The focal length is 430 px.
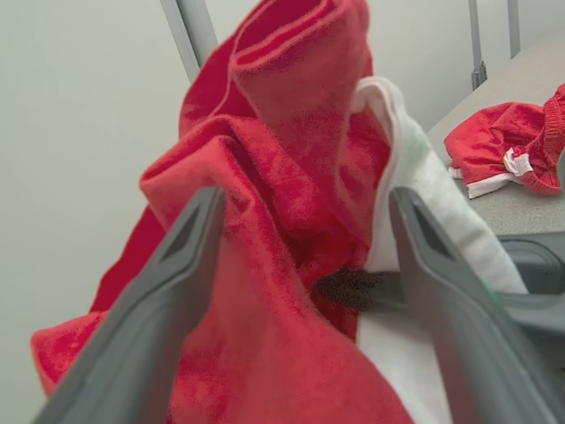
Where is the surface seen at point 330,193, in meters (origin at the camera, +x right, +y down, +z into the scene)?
(0.014, -0.005, 0.120)

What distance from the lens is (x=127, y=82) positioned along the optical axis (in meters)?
0.61

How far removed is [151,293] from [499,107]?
52.0cm

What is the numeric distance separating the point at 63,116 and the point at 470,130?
519mm

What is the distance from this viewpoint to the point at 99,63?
580 mm

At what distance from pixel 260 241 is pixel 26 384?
0.62 metres

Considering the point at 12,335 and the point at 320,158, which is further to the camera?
the point at 12,335

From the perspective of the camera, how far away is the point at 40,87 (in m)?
0.54

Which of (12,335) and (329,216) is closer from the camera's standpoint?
(329,216)

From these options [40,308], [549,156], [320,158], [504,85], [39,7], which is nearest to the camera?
[320,158]

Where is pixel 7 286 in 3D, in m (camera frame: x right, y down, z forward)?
(-0.335, 0.091, 0.558)

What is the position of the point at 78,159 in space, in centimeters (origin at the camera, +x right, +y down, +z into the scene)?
(-26.9, -7.0, 58.6)

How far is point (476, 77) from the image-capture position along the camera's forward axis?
4.673 feet

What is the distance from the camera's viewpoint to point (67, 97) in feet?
1.84

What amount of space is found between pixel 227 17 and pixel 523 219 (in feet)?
1.81

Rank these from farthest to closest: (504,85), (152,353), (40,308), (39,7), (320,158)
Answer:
(504,85)
(40,308)
(39,7)
(320,158)
(152,353)

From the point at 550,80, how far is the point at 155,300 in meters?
0.89

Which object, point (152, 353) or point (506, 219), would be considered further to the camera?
point (506, 219)

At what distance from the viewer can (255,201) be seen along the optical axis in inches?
4.58

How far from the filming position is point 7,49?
0.51m

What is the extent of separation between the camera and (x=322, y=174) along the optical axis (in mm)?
117

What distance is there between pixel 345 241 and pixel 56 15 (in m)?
0.56

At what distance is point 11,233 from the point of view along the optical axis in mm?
550
